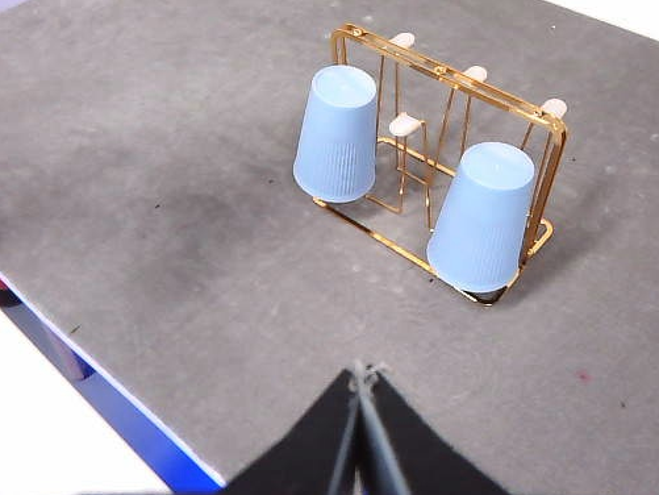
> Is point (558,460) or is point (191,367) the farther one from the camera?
point (191,367)
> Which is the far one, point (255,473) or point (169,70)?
point (169,70)
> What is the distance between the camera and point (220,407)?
49.0 cm
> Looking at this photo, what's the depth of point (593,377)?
48.5 cm
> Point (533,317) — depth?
52.5 cm
